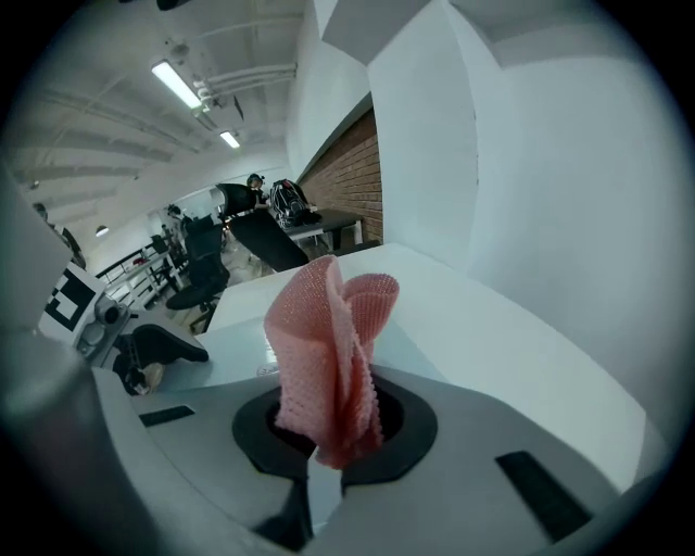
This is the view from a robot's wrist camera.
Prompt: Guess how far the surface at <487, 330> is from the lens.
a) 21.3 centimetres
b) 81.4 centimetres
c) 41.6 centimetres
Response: a) 21.3 centimetres

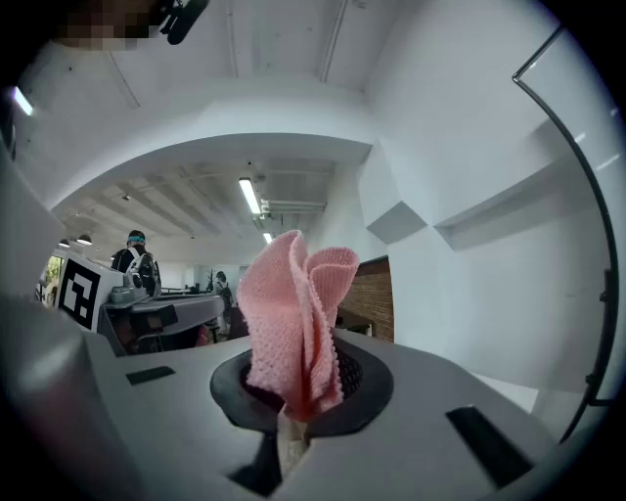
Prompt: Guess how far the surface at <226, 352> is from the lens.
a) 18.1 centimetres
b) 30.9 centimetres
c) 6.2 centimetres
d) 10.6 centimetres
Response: c) 6.2 centimetres

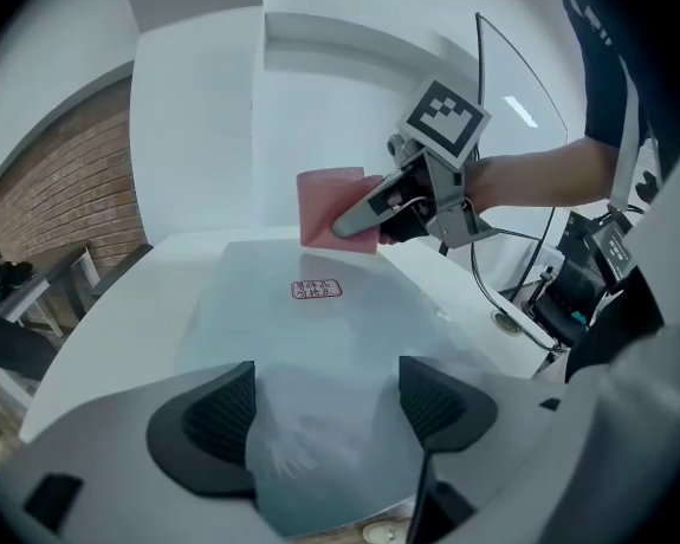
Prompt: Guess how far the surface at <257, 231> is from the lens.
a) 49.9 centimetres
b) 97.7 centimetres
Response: a) 49.9 centimetres

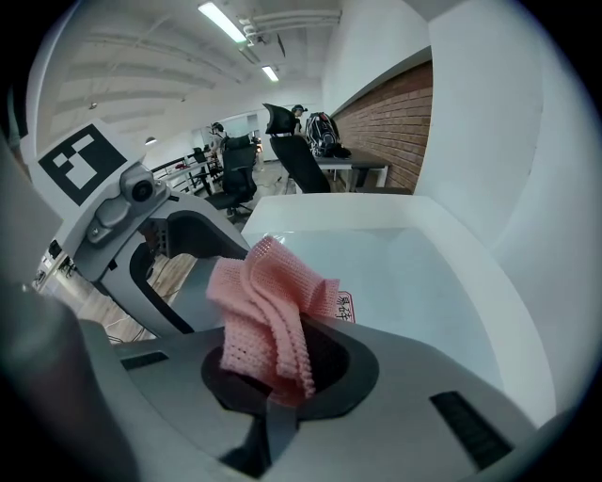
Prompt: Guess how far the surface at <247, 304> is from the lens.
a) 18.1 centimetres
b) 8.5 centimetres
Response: b) 8.5 centimetres

